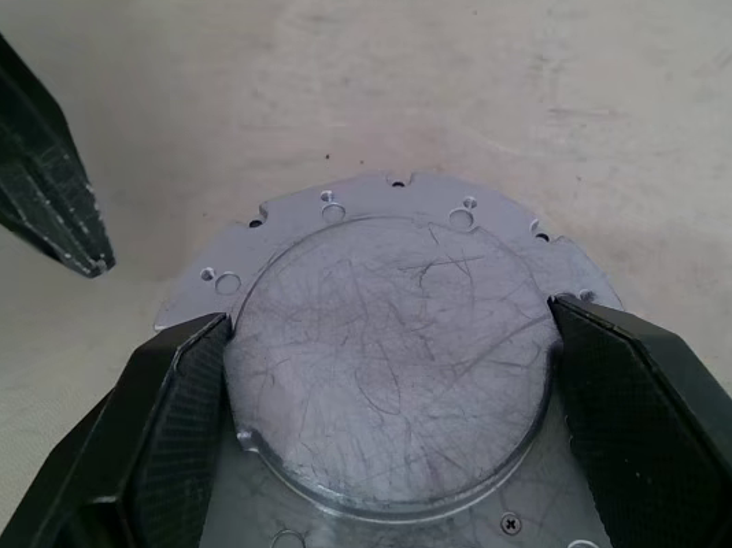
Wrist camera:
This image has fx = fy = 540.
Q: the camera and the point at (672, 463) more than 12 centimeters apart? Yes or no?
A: No
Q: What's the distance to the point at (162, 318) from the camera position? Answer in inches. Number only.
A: 4.0
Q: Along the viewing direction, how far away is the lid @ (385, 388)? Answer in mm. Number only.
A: 90
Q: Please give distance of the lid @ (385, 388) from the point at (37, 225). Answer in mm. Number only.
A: 81
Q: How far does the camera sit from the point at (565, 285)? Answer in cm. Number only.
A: 10.4
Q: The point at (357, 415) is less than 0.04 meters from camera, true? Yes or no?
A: No
